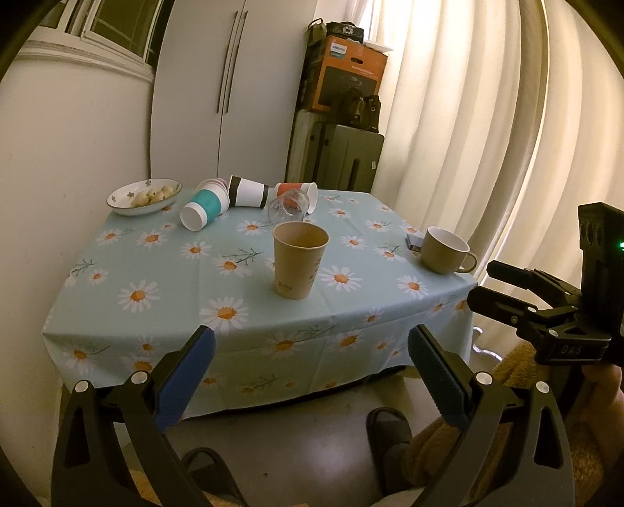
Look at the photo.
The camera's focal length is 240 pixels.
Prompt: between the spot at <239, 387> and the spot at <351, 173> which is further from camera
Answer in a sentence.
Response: The spot at <351, 173> is more distant.

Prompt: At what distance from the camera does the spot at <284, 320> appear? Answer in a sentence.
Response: It's about 28.9 cm away.

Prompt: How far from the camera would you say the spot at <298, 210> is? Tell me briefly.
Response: 52.2 cm.

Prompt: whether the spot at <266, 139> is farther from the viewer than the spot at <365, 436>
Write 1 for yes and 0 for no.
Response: 1

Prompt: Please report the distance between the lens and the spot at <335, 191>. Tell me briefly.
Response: Depth: 76.3 cm.

